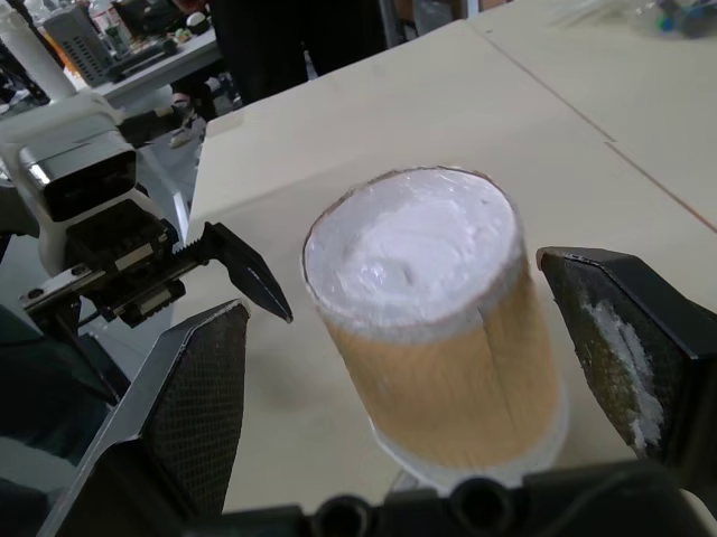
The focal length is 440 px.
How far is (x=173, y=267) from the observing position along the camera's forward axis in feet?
0.763

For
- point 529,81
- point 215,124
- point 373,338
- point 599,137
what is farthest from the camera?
point 215,124

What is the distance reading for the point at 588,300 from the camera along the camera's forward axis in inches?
3.15

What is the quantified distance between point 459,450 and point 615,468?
0.278 ft

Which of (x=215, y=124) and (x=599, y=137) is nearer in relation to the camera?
(x=599, y=137)

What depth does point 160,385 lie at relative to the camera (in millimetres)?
67

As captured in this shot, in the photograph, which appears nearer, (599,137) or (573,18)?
(599,137)

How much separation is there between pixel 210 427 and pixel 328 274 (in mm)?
45

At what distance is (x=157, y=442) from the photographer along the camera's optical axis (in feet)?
0.206

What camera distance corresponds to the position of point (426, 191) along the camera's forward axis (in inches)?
4.95

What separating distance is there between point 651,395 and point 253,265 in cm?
18.6

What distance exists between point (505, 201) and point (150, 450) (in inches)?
3.76

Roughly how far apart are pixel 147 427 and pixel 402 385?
6.6cm

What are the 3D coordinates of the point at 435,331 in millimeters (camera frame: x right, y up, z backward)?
(18, -14, -97)

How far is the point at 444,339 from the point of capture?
0.099 meters

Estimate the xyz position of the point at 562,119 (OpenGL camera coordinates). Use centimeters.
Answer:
(17.8, 12.6, -37.0)

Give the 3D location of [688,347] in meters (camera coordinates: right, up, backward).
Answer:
(0.045, -0.011, -0.059)

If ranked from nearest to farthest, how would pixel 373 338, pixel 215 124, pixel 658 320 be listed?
pixel 658 320 → pixel 373 338 → pixel 215 124

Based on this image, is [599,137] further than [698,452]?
Yes

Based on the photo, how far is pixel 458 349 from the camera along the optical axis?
10.2cm

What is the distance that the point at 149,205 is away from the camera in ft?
0.725

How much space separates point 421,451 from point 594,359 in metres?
0.068

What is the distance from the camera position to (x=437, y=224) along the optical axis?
0.116m
